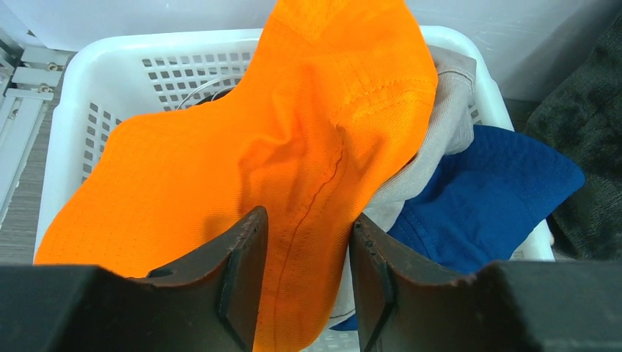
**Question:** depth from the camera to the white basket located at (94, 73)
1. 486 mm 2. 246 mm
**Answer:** 2

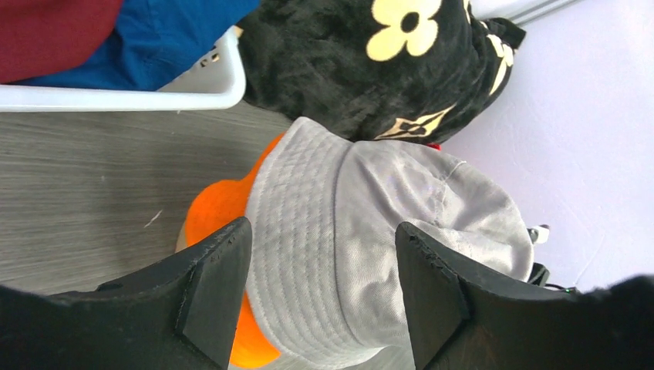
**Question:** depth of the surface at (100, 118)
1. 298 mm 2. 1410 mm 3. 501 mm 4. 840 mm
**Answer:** 1

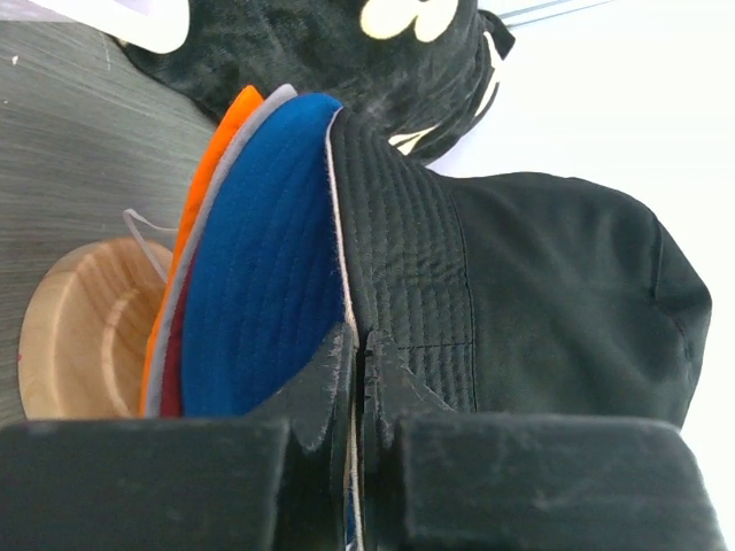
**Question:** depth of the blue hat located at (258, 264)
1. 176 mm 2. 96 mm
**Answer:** 1

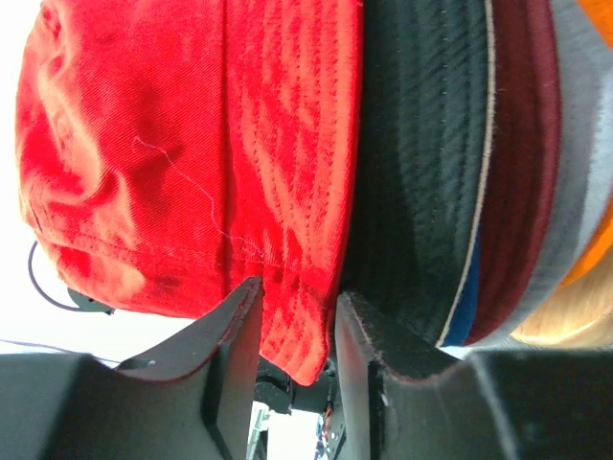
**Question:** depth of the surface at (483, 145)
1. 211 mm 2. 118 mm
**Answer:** 2

